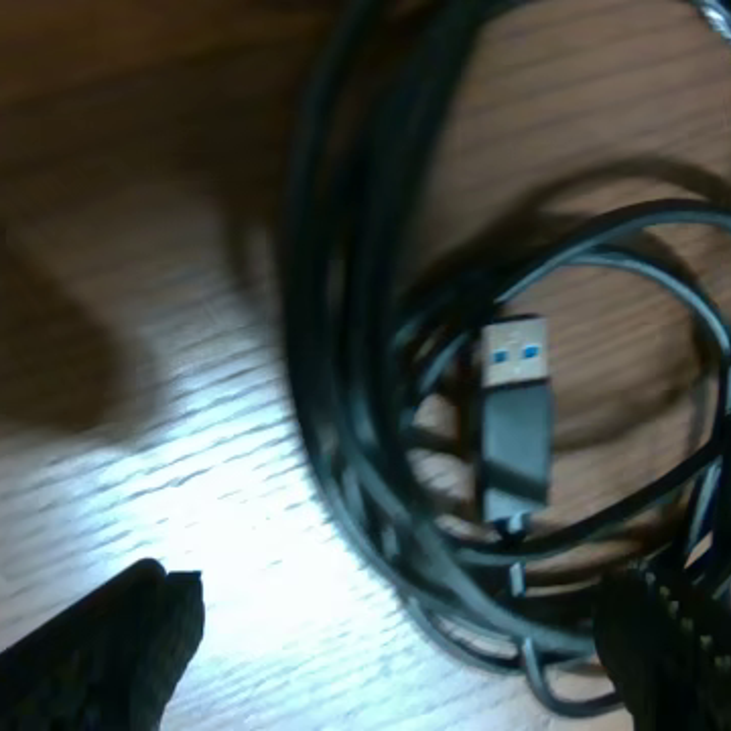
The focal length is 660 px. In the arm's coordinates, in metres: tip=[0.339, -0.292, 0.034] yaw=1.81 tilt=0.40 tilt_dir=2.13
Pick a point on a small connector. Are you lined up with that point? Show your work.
Small connector: at (514, 453)
Spot straight below the gripper: (325, 484)
Gap right in the image ≈ 0.039 m
Gap up in the image ≈ 0.002 m
Image right, in the arm's axes = (cos(yaw), sin(yaw)) = (cos(1.81), sin(1.81)) = (-0.237, 0.972)
Image up, in the arm's axes = (-sin(yaw), cos(yaw)) = (-0.972, -0.237)
Move = gap right · image right + gap up · image up = 0.039 · (-0.237, 0.972) + 0.002 · (-0.972, -0.237) = (-0.011, 0.037) m
New position = tip + move = (0.339, -0.292) + (-0.011, 0.037) = (0.328, -0.255) m
Length of the move = √((-0.011)² + 0.037²) = 0.039 m
Lined up (within 0.02 m)? 0.039 ≥ 0.02, so no
